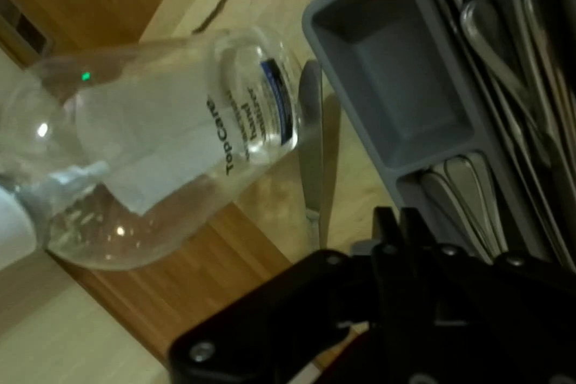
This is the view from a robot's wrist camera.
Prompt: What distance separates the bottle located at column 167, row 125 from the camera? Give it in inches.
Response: approx. 6.8 in

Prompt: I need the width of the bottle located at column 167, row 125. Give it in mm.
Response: approx. 101 mm

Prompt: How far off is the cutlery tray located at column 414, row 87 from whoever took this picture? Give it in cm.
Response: approx. 27.2 cm

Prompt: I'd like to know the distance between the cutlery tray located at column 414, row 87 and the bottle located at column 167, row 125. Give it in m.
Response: approx. 0.170 m

